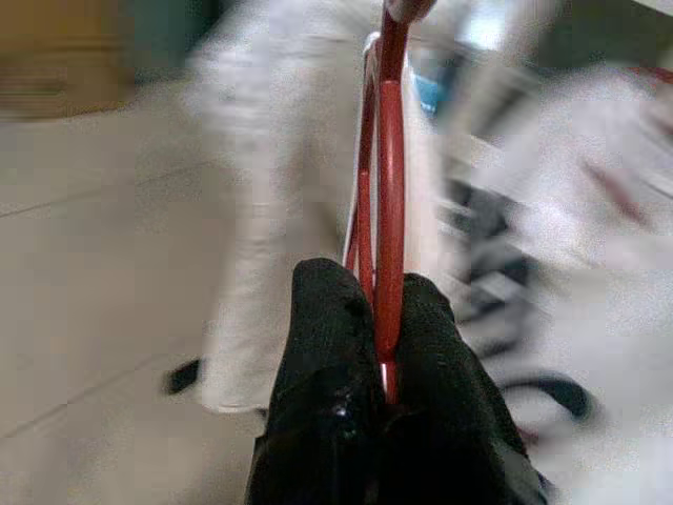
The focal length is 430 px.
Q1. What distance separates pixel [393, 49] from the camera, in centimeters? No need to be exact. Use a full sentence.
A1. Pixel [393, 49] is at a depth of 8 centimeters.

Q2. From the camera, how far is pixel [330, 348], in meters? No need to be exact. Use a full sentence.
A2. Measured from the camera, pixel [330, 348] is 0.06 meters away.

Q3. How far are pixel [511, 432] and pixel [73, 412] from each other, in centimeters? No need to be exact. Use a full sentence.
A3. Taking depth into account, pixel [511, 432] and pixel [73, 412] are 95 centimeters apart.

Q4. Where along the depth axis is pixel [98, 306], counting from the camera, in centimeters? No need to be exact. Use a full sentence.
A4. From the viewpoint of this photo, pixel [98, 306] is 87 centimeters away.

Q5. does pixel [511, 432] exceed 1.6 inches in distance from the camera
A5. Yes

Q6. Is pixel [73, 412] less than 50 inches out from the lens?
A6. Yes

